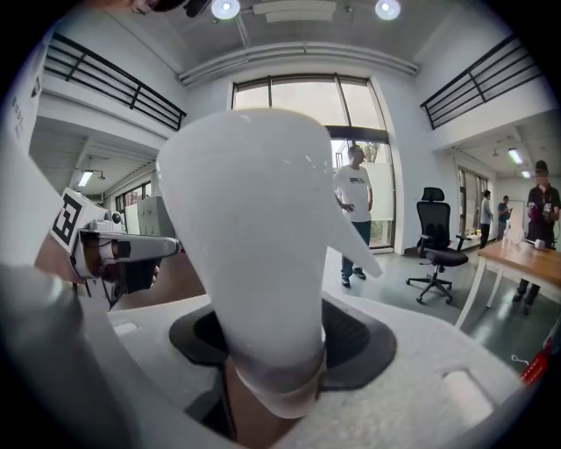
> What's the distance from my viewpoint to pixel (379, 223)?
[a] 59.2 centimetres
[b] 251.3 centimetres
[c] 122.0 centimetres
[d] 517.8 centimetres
[b] 251.3 centimetres
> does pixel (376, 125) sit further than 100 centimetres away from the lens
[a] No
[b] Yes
[b] Yes
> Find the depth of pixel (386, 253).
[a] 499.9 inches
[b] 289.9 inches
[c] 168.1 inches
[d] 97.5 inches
[d] 97.5 inches
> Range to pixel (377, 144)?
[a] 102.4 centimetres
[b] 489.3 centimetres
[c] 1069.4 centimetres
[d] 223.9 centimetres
[d] 223.9 centimetres
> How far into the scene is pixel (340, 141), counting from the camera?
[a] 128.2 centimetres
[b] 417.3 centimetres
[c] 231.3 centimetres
[c] 231.3 centimetres
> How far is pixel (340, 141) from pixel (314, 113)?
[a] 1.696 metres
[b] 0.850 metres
[b] 0.850 metres
